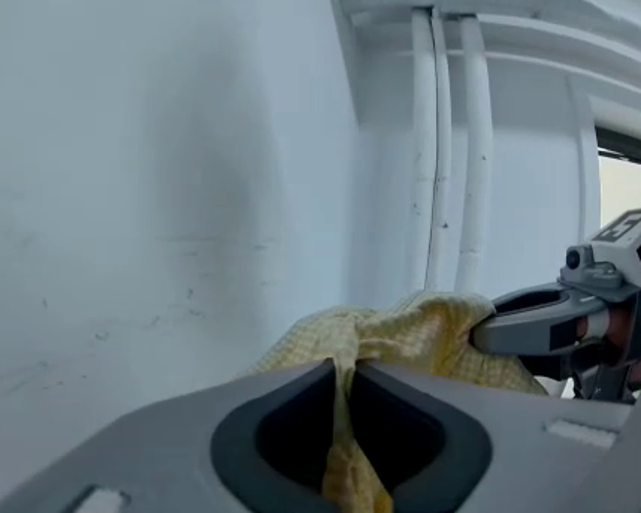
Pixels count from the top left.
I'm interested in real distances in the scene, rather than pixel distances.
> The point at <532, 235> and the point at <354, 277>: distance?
0.817 meters
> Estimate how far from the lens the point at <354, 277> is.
1.048 meters
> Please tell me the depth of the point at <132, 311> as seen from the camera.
0.236 meters
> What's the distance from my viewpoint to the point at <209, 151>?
0.312 meters
